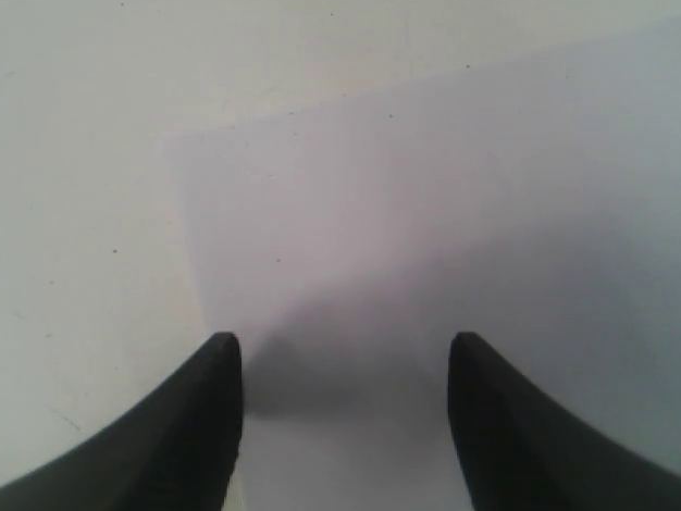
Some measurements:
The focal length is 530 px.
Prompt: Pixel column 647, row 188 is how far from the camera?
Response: around 146 mm

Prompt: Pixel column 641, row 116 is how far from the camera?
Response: around 150 mm

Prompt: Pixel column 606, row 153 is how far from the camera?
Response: around 147 mm

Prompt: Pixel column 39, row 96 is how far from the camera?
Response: around 141 mm

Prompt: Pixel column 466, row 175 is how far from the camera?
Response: around 143 mm

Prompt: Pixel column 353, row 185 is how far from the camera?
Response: around 141 mm

